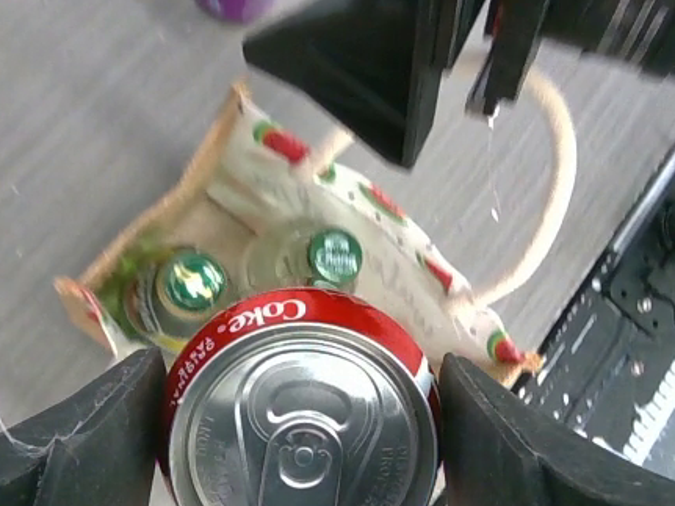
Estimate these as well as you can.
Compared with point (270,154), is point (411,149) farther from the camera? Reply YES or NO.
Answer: NO.
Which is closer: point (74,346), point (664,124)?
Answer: Point (74,346), I think.
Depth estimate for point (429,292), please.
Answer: It's roughly 0.349 m from the lens.
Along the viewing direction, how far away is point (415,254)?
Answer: Maybe 0.338 m.
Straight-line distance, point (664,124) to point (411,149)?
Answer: Somewhere around 0.474 m.
